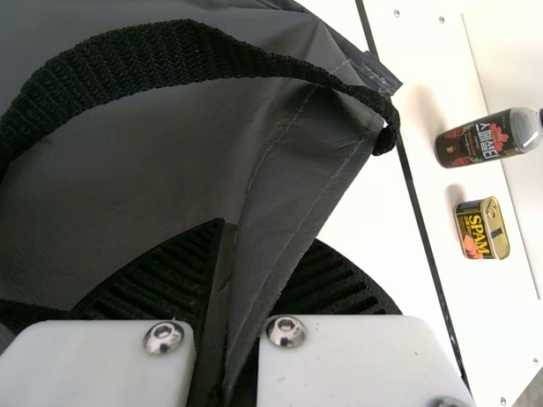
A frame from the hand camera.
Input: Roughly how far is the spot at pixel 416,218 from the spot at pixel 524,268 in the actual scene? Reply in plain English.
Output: Somewhere around 0.331m.
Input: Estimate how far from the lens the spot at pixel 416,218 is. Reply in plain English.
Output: Approximately 0.507m.
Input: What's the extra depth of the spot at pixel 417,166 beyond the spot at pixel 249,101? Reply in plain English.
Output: 0.255m behind.
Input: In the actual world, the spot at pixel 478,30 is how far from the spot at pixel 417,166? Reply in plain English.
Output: Approximately 0.350m.
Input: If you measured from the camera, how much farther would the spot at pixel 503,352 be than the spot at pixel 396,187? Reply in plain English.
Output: The spot at pixel 503,352 sits 0.087m further back.
